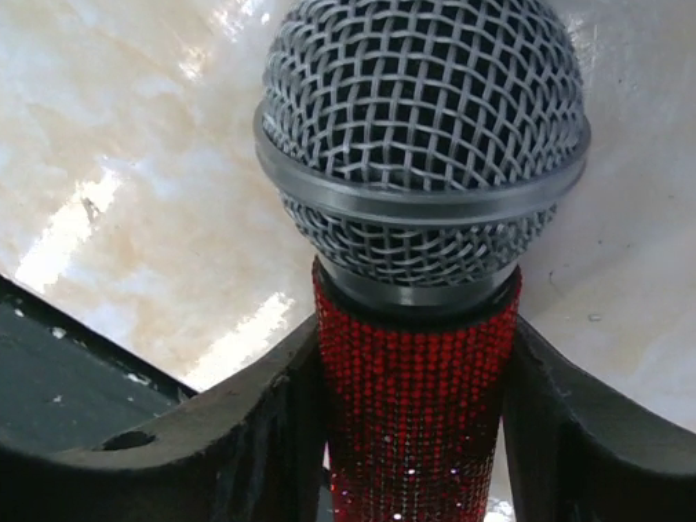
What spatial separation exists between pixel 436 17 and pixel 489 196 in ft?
0.082

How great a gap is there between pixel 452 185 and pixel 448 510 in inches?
3.05

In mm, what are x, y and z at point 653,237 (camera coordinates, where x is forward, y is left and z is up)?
(130, -71, 5)

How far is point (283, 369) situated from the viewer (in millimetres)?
104

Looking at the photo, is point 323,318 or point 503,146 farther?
point 323,318

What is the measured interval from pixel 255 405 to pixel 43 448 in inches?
5.05

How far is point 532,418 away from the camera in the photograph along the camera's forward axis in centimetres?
8.0

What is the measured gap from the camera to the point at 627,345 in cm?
14.9

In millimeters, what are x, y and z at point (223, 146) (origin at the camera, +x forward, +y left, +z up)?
(129, 26, 24)

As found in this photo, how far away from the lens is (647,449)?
2.55 inches

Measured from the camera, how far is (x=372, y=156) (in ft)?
0.261

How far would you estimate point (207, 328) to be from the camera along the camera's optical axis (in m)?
0.158

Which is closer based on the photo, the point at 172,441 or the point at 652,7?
the point at 172,441

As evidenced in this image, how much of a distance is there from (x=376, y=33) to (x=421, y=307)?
43 mm

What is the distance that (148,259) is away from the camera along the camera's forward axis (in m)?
0.148

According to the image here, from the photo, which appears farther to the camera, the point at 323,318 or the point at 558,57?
the point at 323,318

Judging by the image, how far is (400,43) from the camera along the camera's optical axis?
78 mm

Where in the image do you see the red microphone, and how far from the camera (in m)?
(423, 110), 0.077 m
